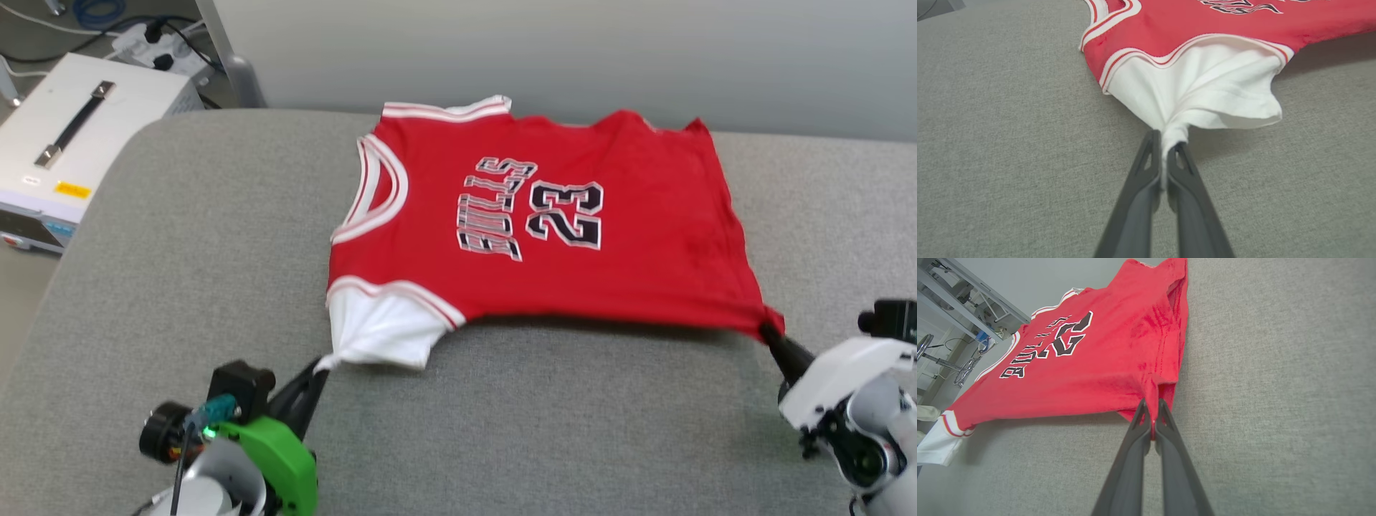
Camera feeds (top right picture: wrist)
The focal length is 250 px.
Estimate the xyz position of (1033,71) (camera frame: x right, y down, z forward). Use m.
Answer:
(-0.110, -0.057, 0.243)

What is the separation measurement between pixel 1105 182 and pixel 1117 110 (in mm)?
63

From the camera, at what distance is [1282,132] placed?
0.193 meters

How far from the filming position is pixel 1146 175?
0.081 metres

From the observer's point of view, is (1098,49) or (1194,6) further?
(1194,6)

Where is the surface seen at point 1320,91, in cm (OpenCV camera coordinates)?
(15.2, -3.3, 21.2)

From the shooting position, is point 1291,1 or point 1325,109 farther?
point 1291,1

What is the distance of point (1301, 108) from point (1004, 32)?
1.054ft

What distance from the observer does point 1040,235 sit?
16.2 centimetres

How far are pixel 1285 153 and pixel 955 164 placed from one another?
25.0 cm

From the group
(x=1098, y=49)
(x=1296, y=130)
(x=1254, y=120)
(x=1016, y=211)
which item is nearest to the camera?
(x=1254, y=120)

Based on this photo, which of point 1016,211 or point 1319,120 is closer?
point 1016,211

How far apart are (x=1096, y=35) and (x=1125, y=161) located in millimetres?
125

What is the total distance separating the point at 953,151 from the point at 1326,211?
0.277m

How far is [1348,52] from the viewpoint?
0.783 ft

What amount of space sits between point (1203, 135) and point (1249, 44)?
0.240ft

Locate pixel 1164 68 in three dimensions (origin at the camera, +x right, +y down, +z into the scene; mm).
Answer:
(12, -40, 163)

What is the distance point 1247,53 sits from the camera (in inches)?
6.62

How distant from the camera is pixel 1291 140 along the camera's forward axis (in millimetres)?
190

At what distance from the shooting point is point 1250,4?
0.266m

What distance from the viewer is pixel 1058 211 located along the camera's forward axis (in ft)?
0.554

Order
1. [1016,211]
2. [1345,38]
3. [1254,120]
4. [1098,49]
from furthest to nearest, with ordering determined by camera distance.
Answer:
[1345,38], [1098,49], [1016,211], [1254,120]

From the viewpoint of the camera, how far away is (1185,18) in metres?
0.242
